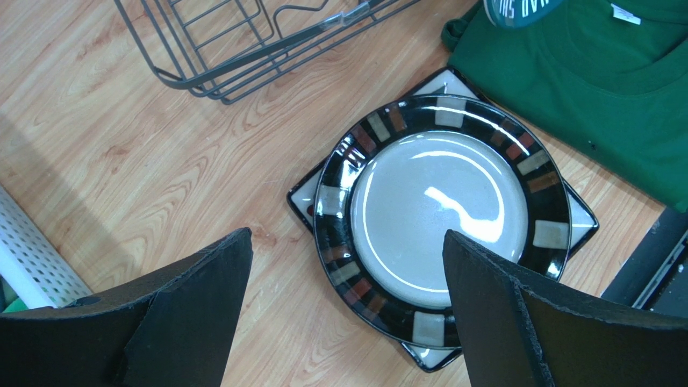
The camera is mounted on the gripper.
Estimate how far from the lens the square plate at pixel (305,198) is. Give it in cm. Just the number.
33.1
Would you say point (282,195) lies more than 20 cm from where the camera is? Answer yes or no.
yes
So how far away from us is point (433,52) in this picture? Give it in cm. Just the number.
36.5
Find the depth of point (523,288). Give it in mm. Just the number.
85
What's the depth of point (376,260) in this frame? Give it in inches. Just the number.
12.4
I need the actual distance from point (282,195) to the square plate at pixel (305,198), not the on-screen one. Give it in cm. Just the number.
3.1
